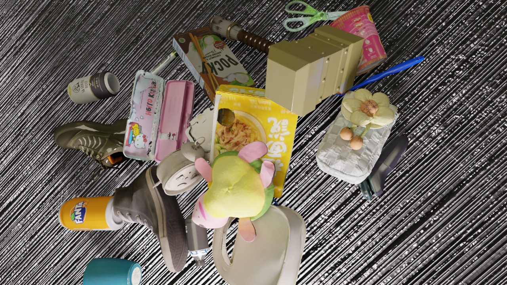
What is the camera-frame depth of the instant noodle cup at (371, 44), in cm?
72.5
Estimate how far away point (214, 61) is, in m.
0.794
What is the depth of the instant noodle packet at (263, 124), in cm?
73.6
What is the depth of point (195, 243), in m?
0.766
